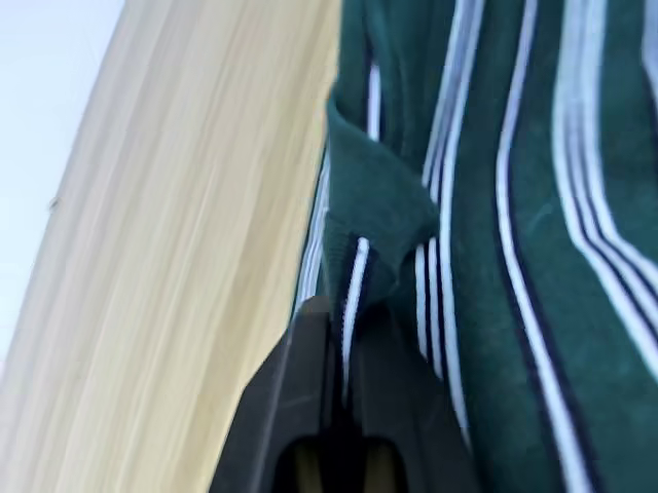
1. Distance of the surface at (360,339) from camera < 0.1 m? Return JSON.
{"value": true}
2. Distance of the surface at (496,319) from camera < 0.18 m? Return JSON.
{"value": true}
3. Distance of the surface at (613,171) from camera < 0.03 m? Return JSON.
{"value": false}
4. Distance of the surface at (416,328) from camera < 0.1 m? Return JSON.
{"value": true}
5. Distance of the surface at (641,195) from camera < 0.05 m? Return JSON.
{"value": false}
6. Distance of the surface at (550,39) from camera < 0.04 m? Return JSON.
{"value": false}
